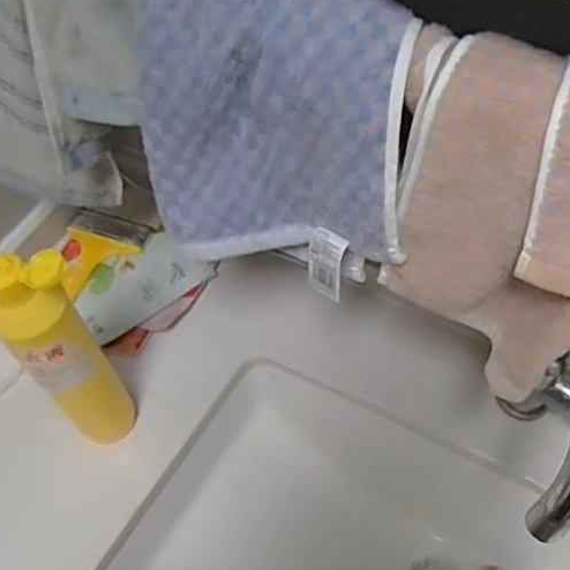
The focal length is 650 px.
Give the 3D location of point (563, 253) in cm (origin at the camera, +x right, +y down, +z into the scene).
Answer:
(14.1, -1.5, 32.5)

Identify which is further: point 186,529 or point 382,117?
point 186,529

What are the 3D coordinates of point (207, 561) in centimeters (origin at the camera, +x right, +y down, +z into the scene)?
(-7.9, 28.2, 63.3)

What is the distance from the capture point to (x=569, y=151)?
0.307 meters

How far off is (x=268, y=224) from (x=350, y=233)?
6.4 centimetres

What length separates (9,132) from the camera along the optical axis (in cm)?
52.2

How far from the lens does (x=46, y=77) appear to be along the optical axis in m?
0.454

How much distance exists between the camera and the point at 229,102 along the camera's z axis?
400 millimetres

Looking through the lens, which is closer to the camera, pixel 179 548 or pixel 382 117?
pixel 382 117

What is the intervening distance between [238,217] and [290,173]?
50 mm

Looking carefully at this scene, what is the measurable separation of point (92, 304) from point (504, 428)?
424mm

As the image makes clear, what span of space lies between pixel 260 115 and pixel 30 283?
0.561ft

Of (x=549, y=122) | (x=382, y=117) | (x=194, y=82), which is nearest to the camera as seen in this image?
(x=549, y=122)

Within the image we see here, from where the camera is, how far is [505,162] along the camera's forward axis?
331 millimetres

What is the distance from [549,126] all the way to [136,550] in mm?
494

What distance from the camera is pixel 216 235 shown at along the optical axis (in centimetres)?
45.0

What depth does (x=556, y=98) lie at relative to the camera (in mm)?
307

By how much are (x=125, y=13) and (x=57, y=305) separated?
18.2 centimetres

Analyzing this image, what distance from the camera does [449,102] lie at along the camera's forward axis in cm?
33.2

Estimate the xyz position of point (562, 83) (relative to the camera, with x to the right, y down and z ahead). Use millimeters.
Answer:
(129, -92, 309)

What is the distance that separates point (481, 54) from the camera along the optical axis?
0.326 meters

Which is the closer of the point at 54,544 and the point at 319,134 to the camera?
the point at 319,134

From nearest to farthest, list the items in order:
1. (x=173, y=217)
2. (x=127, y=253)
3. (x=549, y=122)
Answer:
(x=549, y=122), (x=173, y=217), (x=127, y=253)
